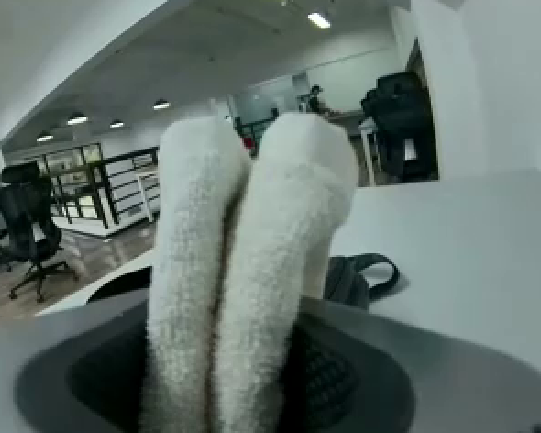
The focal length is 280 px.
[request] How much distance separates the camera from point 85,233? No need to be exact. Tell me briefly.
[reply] The distance between the lens and point 85,233 is 12 ft.
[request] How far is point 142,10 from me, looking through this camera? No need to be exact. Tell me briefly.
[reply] In camera coordinates, point 142,10 has a depth of 6 ft.
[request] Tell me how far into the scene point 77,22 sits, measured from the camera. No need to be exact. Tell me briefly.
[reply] The camera sees point 77,22 at a depth of 7 ft.
